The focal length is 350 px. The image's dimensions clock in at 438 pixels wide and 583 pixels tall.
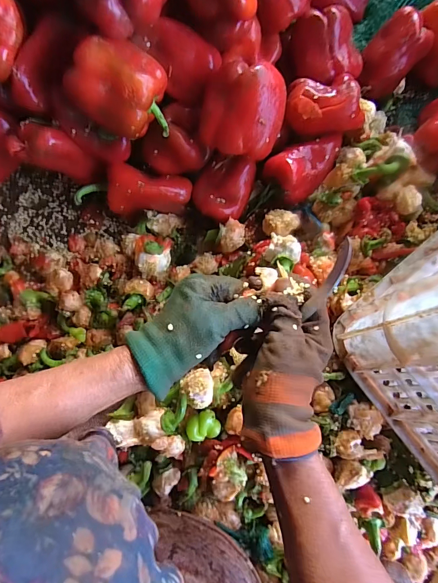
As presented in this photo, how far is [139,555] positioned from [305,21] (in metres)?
0.510

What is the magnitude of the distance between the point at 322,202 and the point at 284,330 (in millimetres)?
239

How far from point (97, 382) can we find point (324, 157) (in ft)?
1.230

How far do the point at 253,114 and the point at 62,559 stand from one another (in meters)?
0.395

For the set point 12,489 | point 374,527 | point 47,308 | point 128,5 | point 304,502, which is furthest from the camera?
point 47,308

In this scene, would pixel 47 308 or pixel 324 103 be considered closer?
pixel 324 103

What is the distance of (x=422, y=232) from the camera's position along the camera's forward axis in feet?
1.626

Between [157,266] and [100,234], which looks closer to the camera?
[157,266]

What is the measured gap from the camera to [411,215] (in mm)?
458

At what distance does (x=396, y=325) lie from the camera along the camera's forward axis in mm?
323

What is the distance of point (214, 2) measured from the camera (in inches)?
13.27

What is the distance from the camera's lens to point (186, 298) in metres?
0.281

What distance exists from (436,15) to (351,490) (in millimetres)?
592

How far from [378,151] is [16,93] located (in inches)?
17.38

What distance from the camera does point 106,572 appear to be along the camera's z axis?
11.6 centimetres

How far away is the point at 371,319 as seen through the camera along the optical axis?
0.370 meters

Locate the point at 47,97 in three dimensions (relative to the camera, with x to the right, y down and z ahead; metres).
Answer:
(-0.194, -0.220, 0.399)

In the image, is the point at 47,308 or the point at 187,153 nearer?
the point at 187,153

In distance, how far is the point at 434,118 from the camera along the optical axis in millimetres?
456

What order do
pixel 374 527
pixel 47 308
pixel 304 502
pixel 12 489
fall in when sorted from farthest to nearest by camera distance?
pixel 47 308, pixel 374 527, pixel 304 502, pixel 12 489

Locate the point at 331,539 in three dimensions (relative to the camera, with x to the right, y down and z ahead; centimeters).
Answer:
(7.9, 17.4, 24.3)

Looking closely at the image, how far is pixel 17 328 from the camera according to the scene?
1.517ft

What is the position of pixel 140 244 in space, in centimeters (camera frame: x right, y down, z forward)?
(-10.5, -6.3, 46.8)
